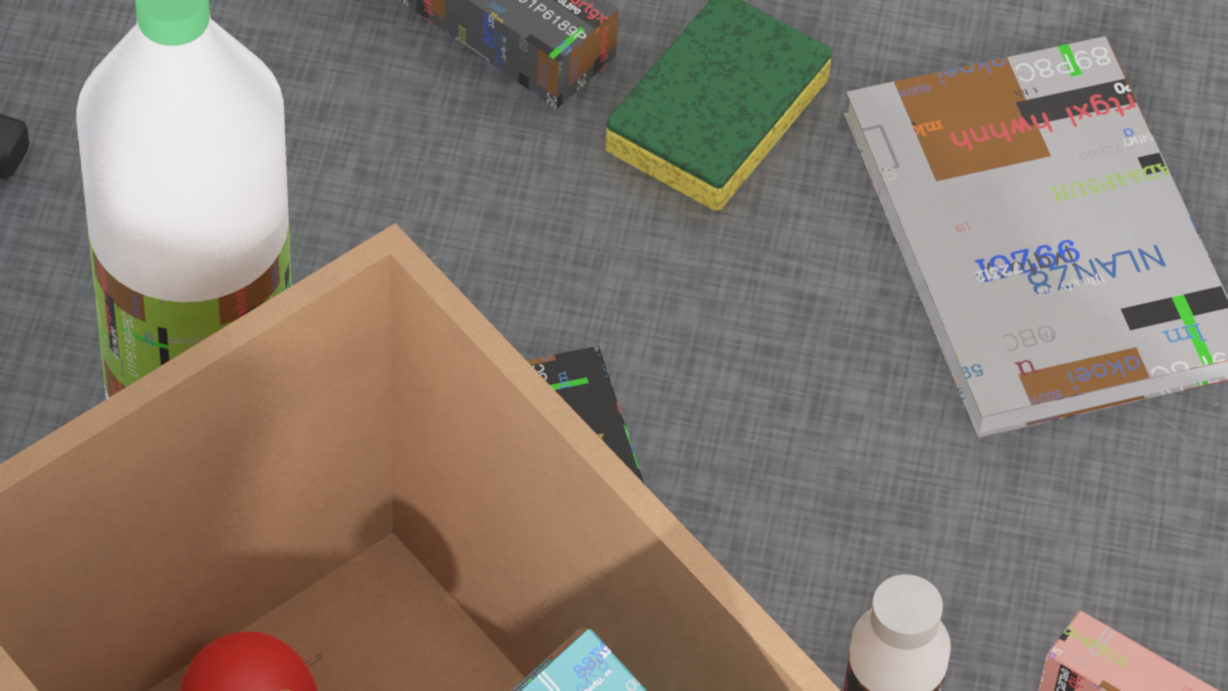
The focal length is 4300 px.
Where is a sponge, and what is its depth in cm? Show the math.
Pixel: (717, 100)
Edges: (663, 53), (773, 145)
Span in pixels = sqrt((773 - 663)^2 + (145 - 53)^2) = 143 px
Physical span: about 7.2 cm
Distance from the camera = focal length * physical span / span in pixels = 4300 * 7.2 / 143 = 216.5 cm
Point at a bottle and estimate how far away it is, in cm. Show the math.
Pixel: (180, 187)
Edges: (85, 203), (285, 182)
Span in pixels = sqrt((285 - 85)^2 + (203 - 182)^2) = 201 px
Physical span: about 8.6 cm
Distance from the camera = focal length * physical span / span in pixels = 4300 * 8.6 / 201 = 184.0 cm
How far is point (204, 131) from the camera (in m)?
1.796
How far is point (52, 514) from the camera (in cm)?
177.0
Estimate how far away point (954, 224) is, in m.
2.080
